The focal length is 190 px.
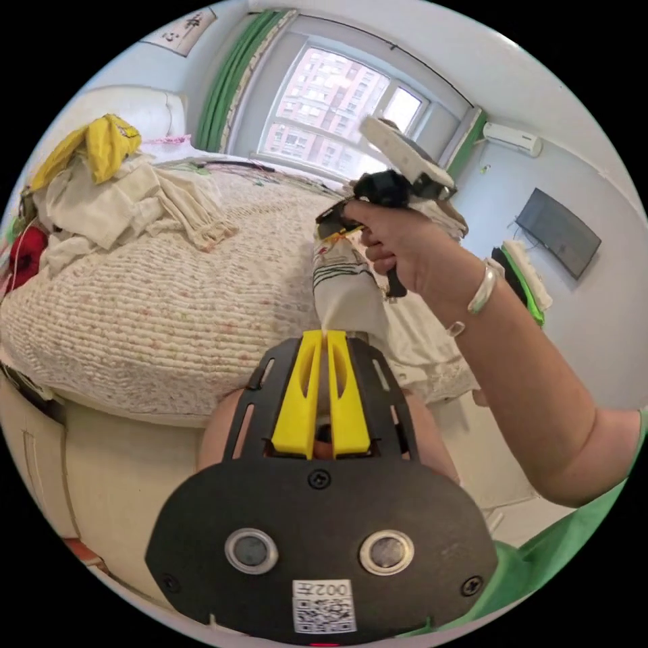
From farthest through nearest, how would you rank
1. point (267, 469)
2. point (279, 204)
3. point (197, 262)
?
point (279, 204)
point (197, 262)
point (267, 469)

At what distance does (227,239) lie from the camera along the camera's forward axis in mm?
338

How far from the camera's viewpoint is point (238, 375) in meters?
0.231

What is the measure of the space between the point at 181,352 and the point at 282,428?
0.703 feet

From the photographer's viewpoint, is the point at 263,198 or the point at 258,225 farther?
the point at 263,198

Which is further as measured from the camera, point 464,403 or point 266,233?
point 464,403

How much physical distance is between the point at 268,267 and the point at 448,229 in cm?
111.6

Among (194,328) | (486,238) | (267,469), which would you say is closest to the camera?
(267,469)

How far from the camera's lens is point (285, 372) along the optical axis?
88mm

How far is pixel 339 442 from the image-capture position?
0.061 metres

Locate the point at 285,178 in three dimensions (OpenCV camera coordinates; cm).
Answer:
(-26.3, -94.2, 94.2)

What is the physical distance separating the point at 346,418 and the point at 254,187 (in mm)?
968

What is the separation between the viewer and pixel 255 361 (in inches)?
9.27

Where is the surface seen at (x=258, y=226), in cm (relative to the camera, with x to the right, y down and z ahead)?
(-17.7, -26.5, 42.5)

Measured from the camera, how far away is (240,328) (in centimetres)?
23.3

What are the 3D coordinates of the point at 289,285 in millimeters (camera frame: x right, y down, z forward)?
(-64, -74, 307)

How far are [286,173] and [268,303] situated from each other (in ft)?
4.204

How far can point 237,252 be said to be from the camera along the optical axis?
320 millimetres

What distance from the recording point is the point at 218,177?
0.635 meters

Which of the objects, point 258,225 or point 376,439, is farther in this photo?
point 258,225

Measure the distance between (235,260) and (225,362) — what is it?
7.45 inches

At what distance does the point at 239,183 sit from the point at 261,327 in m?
0.846

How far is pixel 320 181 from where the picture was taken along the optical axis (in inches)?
41.29
